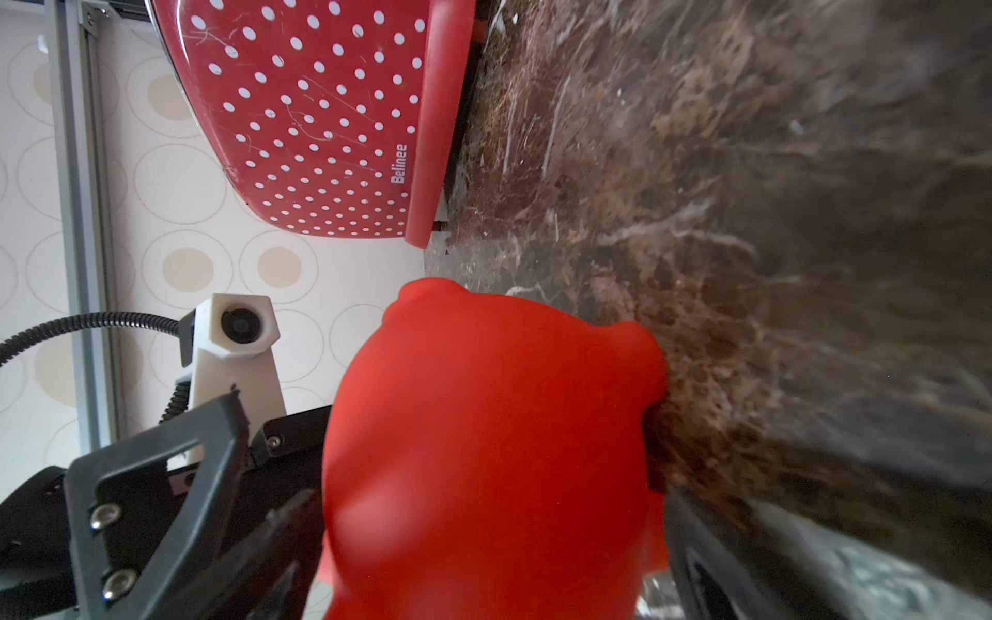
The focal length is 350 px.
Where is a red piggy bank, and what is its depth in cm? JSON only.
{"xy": [494, 511], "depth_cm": 8.0}
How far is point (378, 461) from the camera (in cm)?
8.4
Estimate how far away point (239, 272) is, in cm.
51.2
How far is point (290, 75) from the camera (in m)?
0.221
